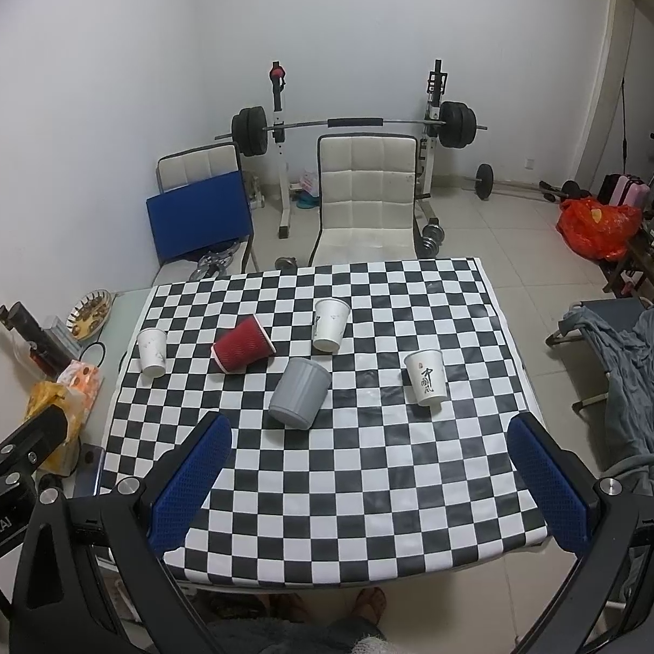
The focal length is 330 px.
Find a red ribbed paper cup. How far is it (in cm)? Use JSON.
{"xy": [241, 344], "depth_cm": 62.6}
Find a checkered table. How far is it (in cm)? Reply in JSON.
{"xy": [371, 493], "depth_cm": 51.9}
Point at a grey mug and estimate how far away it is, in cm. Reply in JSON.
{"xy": [300, 392], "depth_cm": 55.5}
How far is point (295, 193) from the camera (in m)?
2.428
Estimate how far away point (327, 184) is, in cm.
135.5
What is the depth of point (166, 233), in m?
1.300
